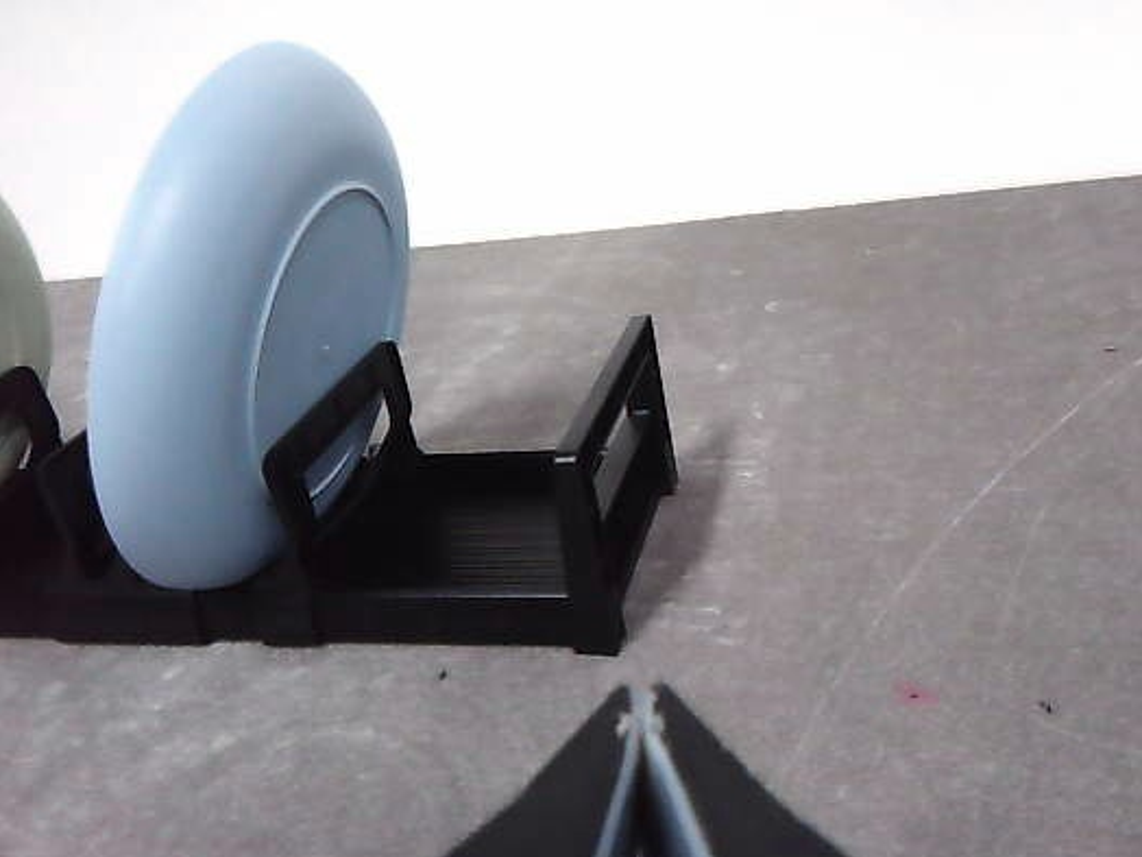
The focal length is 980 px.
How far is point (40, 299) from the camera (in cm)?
47.6
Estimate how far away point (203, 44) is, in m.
0.783
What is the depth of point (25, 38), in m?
0.807
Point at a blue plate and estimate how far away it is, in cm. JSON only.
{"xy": [256, 282], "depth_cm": 29.6}
